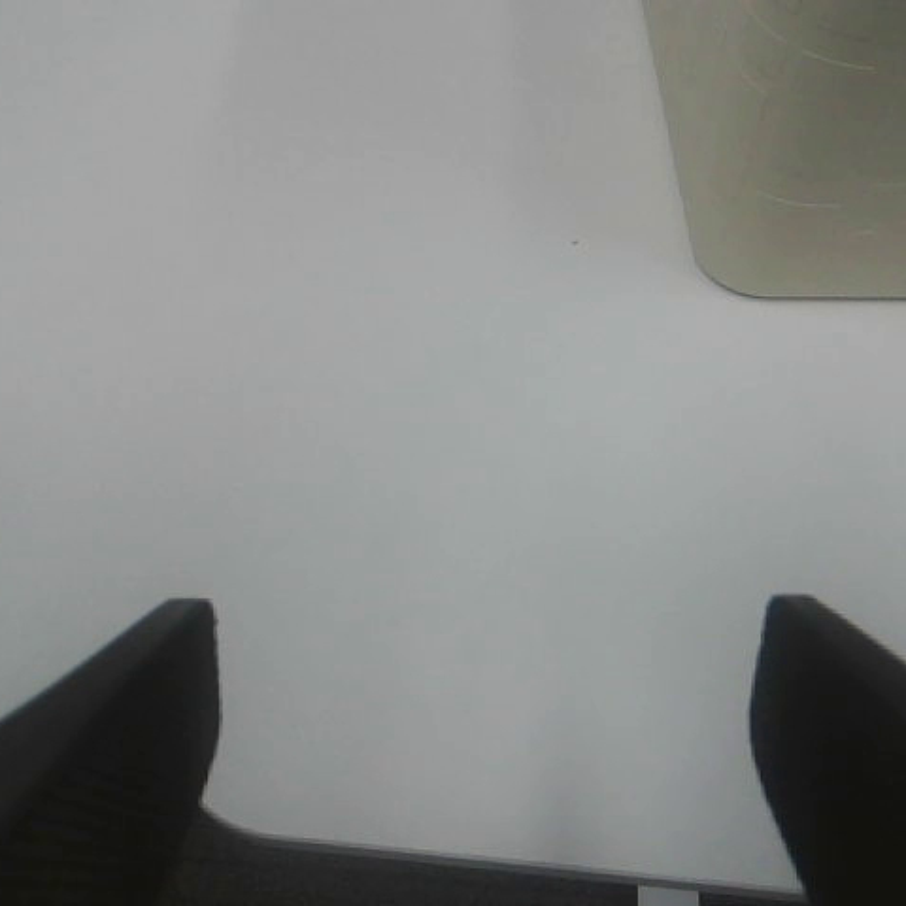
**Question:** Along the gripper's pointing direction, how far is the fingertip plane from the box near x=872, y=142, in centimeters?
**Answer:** 25.8 cm

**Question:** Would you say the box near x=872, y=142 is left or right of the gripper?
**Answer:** Right

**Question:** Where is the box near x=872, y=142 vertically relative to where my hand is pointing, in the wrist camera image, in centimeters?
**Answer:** Up by 4.3 cm

